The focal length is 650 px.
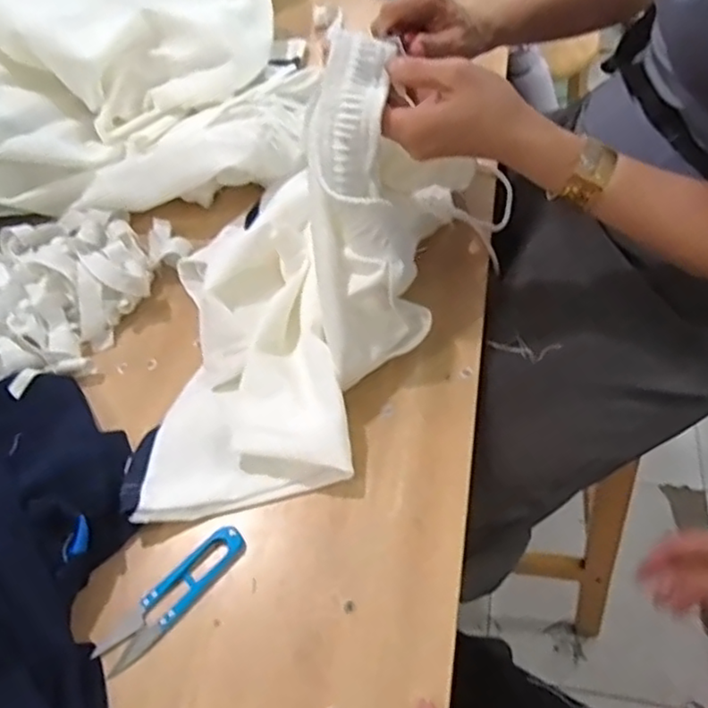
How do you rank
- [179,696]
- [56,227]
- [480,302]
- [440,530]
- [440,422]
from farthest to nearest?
1. [56,227]
2. [480,302]
3. [440,422]
4. [440,530]
5. [179,696]

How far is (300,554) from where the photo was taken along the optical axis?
46.2cm

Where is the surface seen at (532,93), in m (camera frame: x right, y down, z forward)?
(0.278, -0.406, 1.006)

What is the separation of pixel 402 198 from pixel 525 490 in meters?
0.299

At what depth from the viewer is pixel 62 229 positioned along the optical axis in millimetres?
654

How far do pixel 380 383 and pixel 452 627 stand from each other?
19.6 centimetres

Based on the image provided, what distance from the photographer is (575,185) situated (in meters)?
0.449

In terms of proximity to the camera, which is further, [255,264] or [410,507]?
[255,264]

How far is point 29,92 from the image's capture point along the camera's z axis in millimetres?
692

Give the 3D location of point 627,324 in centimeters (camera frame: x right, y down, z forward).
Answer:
(22.5, -2.4, 52.9)

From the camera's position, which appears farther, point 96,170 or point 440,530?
point 96,170

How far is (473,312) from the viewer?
0.579m

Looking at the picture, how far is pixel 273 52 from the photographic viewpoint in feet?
2.678

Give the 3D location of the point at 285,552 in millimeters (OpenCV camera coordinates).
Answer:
(-49, 142, 463)

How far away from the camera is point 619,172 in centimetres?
44.5

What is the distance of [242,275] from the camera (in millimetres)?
535

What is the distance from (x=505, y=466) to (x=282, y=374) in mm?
198

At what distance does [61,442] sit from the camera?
0.506 m

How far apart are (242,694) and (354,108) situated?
0.396 metres

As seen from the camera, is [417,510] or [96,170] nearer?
[417,510]

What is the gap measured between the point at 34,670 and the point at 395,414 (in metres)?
0.301

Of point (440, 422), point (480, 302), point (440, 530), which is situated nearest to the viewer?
point (440, 530)

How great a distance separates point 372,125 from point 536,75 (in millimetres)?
668
